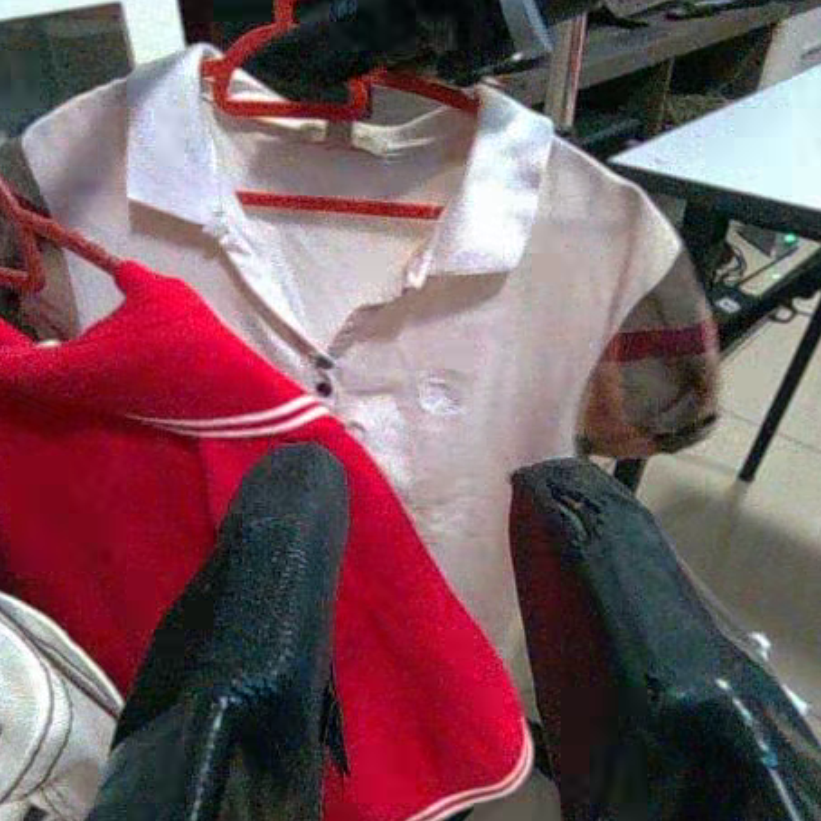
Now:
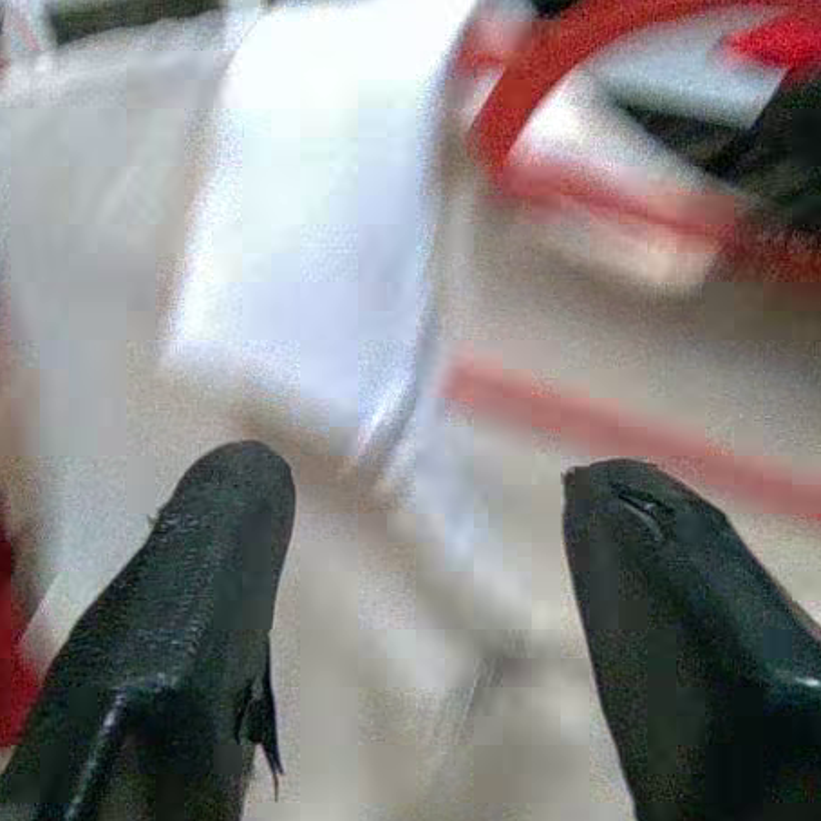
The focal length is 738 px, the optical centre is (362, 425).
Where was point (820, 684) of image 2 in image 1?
on the gripper
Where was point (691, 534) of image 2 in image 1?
on the gripper
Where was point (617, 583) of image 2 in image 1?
on the gripper
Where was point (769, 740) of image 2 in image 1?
on the gripper
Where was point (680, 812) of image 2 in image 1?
on the gripper
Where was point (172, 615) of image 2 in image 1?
on the gripper
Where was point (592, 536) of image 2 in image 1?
on the gripper
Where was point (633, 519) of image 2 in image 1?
on the gripper
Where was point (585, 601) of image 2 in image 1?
on the gripper
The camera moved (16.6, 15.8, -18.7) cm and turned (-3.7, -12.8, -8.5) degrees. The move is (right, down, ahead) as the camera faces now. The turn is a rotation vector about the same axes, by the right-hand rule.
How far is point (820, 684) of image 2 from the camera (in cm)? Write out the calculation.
In image 1: it moves with the camera, so can't triangulate
Depth by eye ≈ 5.8 cm
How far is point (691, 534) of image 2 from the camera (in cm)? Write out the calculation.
In image 1: it moves with the camera, so can't triangulate
Depth by eye ≈ 7.2 cm
